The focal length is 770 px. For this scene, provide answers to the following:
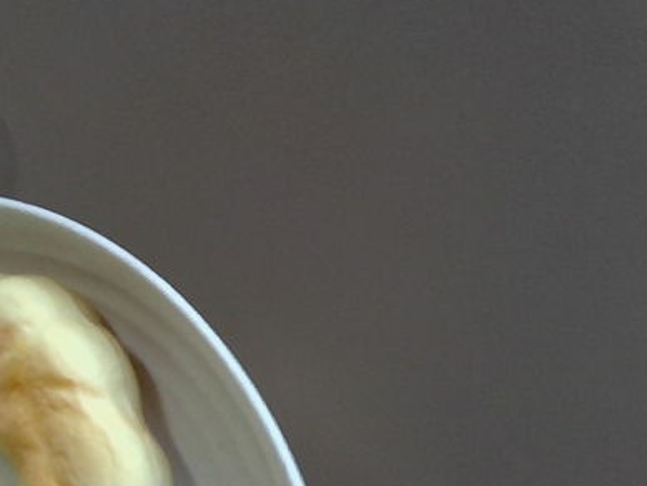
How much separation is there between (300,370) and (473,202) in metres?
0.094

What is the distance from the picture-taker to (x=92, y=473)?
0.168m

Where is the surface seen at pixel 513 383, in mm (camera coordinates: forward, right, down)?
(287, 69, 51)

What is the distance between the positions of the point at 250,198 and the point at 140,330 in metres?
0.131

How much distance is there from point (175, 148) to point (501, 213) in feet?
0.434

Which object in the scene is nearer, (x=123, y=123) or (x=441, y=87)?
(x=441, y=87)

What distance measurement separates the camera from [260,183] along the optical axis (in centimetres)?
30.7

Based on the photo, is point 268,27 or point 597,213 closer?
point 597,213

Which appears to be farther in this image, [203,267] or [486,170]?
[203,267]

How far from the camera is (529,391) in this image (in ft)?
0.938

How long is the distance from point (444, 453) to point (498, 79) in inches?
5.52

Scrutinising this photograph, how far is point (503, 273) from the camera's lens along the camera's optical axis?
28.6 centimetres

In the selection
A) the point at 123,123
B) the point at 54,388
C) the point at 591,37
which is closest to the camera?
the point at 54,388

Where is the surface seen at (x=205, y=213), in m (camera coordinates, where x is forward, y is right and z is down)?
(0.313, -0.049, -0.012)

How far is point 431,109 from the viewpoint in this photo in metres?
0.289

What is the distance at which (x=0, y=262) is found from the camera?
0.186 m

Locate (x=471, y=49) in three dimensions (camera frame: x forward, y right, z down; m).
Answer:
(0.284, 0.054, -0.071)

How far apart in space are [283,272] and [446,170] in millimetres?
75

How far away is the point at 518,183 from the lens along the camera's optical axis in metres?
0.283

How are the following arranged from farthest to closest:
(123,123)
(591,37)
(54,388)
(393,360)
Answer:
1. (123,123)
2. (393,360)
3. (591,37)
4. (54,388)

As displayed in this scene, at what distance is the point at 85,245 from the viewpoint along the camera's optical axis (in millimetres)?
178

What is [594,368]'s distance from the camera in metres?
0.280

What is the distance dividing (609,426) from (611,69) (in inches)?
4.92
